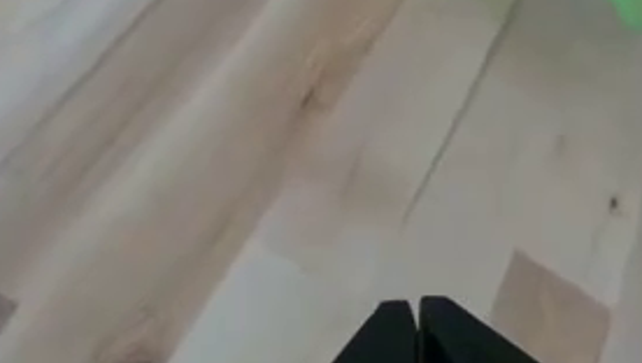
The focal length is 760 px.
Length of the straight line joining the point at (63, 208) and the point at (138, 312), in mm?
41 millimeters

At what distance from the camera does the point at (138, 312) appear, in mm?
227 millimeters

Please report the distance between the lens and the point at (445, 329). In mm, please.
92 millimeters

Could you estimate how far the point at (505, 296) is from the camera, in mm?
274 millimeters

